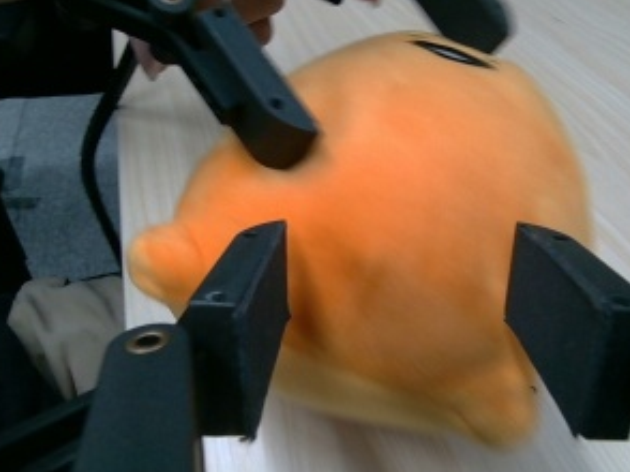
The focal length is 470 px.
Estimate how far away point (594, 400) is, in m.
0.070
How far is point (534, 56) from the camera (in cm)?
33.9
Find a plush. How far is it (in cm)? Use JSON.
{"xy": [440, 161], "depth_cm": 11.9}
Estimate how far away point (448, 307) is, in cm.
11.7
